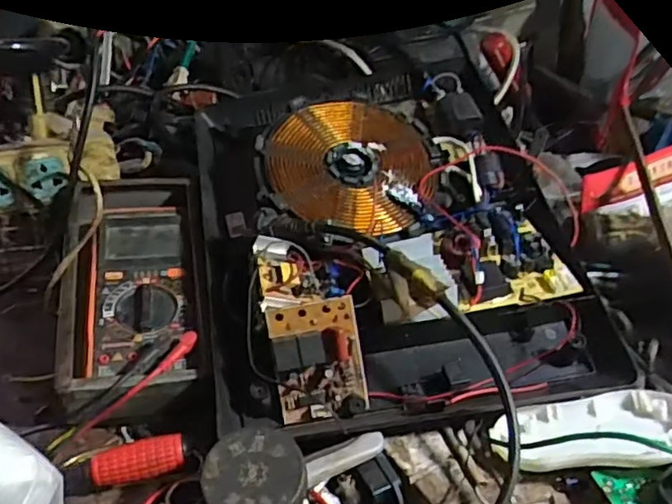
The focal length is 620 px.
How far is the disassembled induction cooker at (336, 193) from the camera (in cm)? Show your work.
Endpoints: (213, 362), (639, 365)
True span ≈ 34.0 cm
Apparent span = √((639 - 213)² + (365 - 362)²) = 426 px
Distance = focal length × true span / apparent span = 620 × 34.0 / 426 = 49.5 cm
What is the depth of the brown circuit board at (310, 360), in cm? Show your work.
Endpoints: (304, 302), (324, 418)
True span ≈ 7.6 cm
Apparent span = √((324 - 304)² + (418 - 302)²) = 118 px
Distance = focal length × true span / apparent span = 620 × 7.6 / 118 = 39.9 cm
